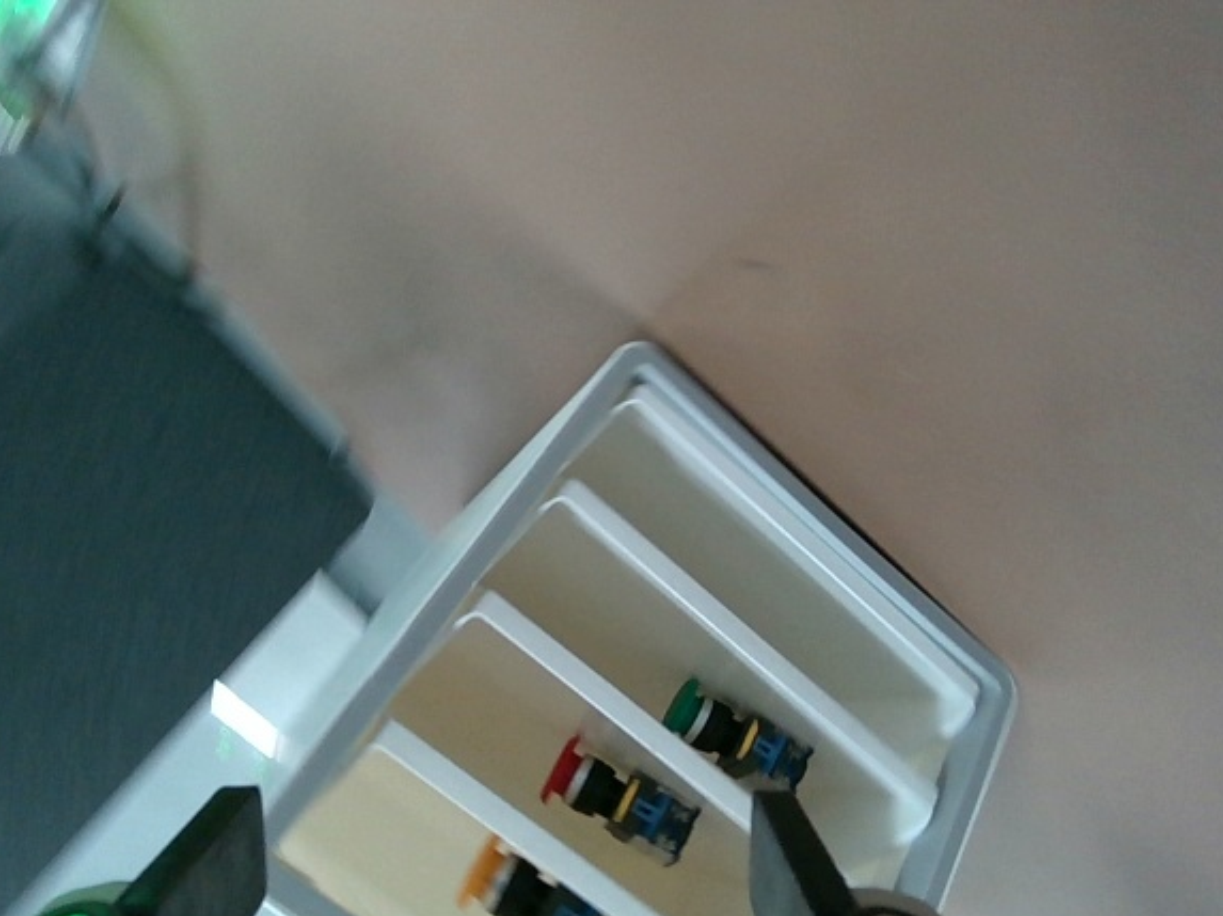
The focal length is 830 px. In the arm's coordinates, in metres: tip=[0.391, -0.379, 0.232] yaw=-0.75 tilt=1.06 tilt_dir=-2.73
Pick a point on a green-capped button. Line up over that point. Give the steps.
Green-capped button: at (724, 731)
Going straight down, the gripper lands at: (950, 187)
Error right in the image ≈ 0.018 m, after correcting for the viewing angle (in raw pixels, the point is left of the landing spot)
Error up in the image ≈ -0.280 m
Image right, in the arm's axes = (cos(yaw), sin(yaw)) = (cos(-0.75), sin(-0.75)) = (0.732, -0.682)
Image up, in the arm's axes = (-sin(yaw), cos(yaw)) = (0.682, 0.732)
Move = error right × image right + error up × image up = 0.018 × (0.732, -0.682) + (-0.280) × (0.682, 0.732) = (-0.178, -0.217) m
Target = tip + move = (0.391, -0.379) + (-0.178, -0.217) = (0.213, -0.596) m
Length of the move = √((-0.178)² + (-0.217)²) = 0.281 m
Already lined up (within 0.02 m)? 0.281 ≥ 0.02, so no
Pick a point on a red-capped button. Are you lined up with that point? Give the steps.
Red-capped button: at (607, 786)
Going straight down, the gripper lands at: (950, 187)
Error right in the image ≈ -0.018 m
Error up in the image ≈ -0.268 m
Image right, in the arm's axes = (cos(yaw), sin(yaw)) = (cos(-0.75), sin(-0.75)) = (0.732, -0.682)
Image up, in the arm's axes = (-sin(yaw), cos(yaw)) = (0.682, 0.732)
Move = error right × image right + error up × image up = -0.018 × (0.732, -0.682) + (-0.268) × (0.682, 0.732) = (-0.196, -0.184) m
Target = tip + move = (0.391, -0.379) + (-0.196, -0.184) = (0.195, -0.563) m
Length of the move = √((-0.196)² + (-0.184)²) = 0.269 m
Lined up (within 0.02 m)? 0.269 ≥ 0.02, so no
